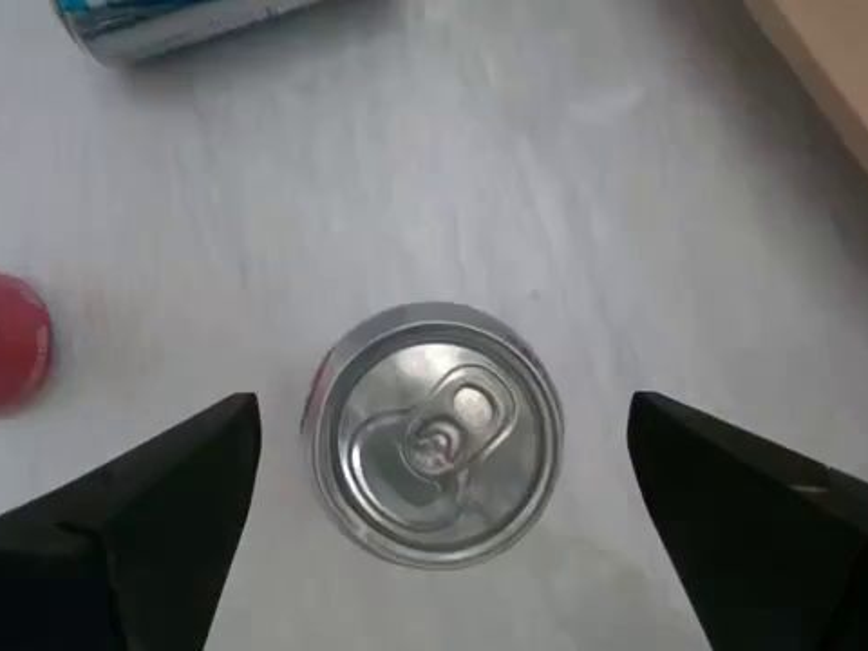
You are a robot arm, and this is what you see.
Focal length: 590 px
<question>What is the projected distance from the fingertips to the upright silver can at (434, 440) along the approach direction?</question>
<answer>2.2 centimeters</answer>
